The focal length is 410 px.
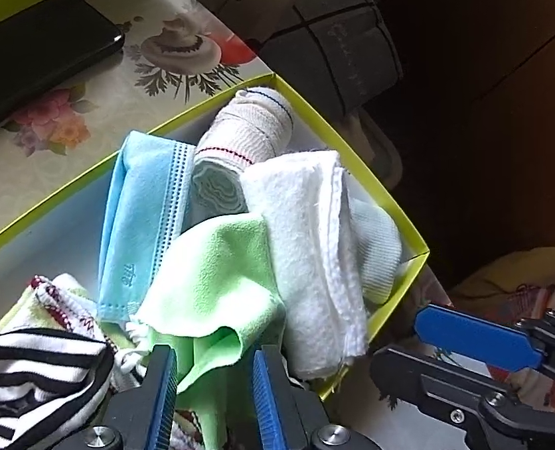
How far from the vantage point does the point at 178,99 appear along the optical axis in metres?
0.253

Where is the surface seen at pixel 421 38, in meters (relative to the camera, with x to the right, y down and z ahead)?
(0.314, -0.392, 0.760)

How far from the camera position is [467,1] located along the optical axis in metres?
0.654

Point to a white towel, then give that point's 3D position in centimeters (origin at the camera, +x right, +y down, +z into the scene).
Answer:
[314, 246], at (1.6, 1.0, 18.1)

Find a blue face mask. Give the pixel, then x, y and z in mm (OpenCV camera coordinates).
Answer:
(141, 214), at (-57, -5, 165)

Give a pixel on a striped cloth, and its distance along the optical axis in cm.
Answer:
(21,379), 11.1 cm

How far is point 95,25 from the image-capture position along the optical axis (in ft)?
0.779

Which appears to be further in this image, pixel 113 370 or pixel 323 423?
pixel 113 370

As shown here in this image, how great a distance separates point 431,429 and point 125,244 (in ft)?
0.766

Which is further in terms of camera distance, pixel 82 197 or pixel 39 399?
pixel 82 197

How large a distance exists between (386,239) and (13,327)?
0.196 metres

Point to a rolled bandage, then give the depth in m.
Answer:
(247, 128), 0.204 m

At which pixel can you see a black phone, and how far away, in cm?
[1,74], 19.8 cm

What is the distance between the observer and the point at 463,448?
251 millimetres

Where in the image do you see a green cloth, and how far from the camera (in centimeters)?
(214, 287), 15.6 centimeters

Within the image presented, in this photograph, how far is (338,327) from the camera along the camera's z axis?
0.185 metres

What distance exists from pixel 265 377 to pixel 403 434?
18.4 cm

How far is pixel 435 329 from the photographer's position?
16.7 cm

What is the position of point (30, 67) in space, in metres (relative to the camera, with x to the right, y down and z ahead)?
(-0.149, -0.103, 0.208)

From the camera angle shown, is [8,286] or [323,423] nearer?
[323,423]

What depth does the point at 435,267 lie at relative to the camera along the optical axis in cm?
100.6

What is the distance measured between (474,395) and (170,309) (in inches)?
4.34

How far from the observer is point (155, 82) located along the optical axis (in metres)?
0.251
